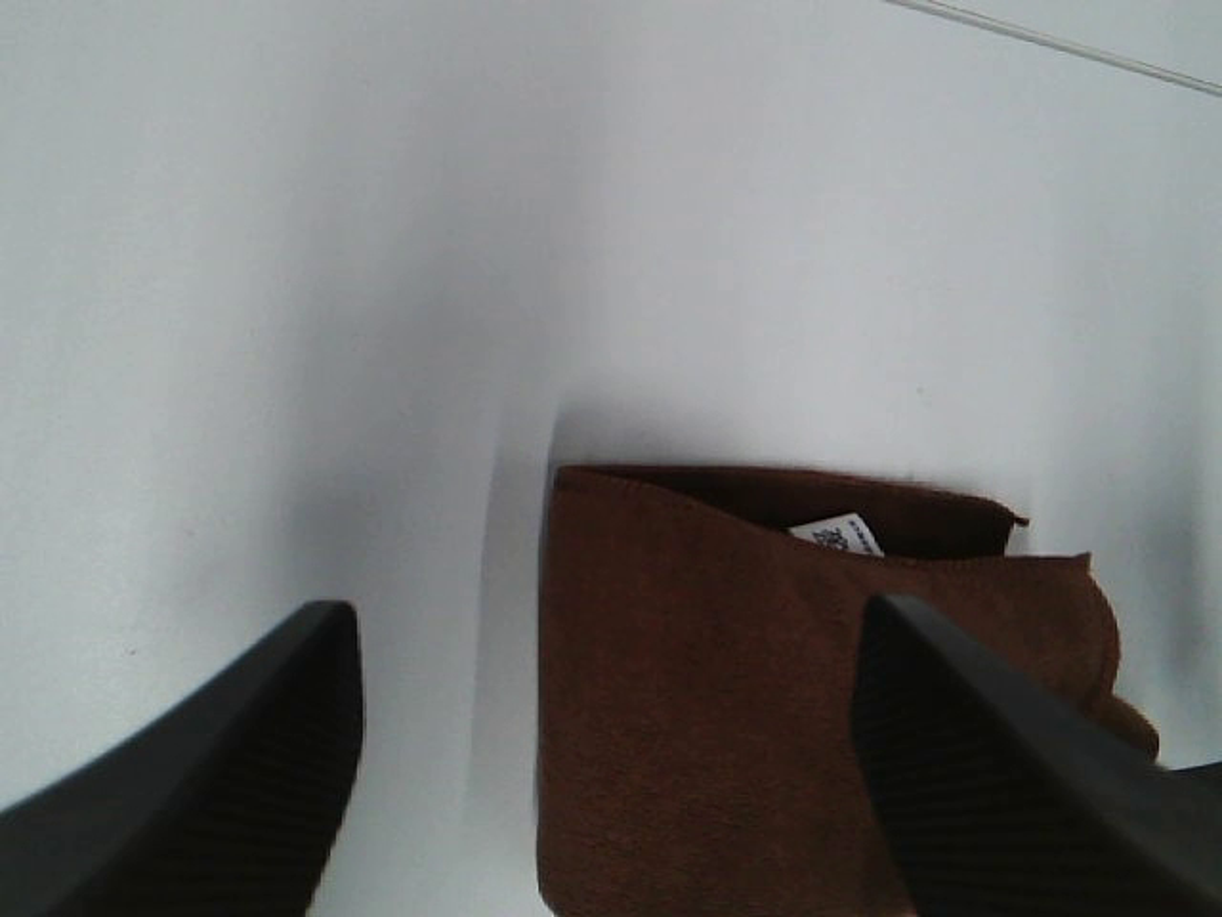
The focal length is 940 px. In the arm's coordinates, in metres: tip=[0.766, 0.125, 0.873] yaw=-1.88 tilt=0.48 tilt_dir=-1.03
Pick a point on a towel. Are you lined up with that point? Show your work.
Towel: at (764, 667)
Spot straight below the gripper: (426, 525)
Error right in the picture ~ 0.080 m
Error up in the picture ~ -0.034 m
Picture right, in the arm's axes = (cos(yaw), sin(yaw)) = (cos(-1.88), sin(-1.88)) = (-0.304, -0.953)
Picture up, in the arm's axes = (-sin(yaw), cos(yaw)) = (0.953, -0.304)
Move = error right * picture right + error up * picture up = 0.080 * (-0.304, -0.953) + (-0.034) * (0.953, -0.304) = (-0.057, -0.066) m
Goal = tip + move = (0.766, 0.125) + (-0.057, -0.066) = (0.709, 0.059) m
Length of the move = sqrt((-0.057)**2 + (-0.066)**2) = 0.087 m
Lined up (within 0.02 m)? 0.087 >= 0.02, so no
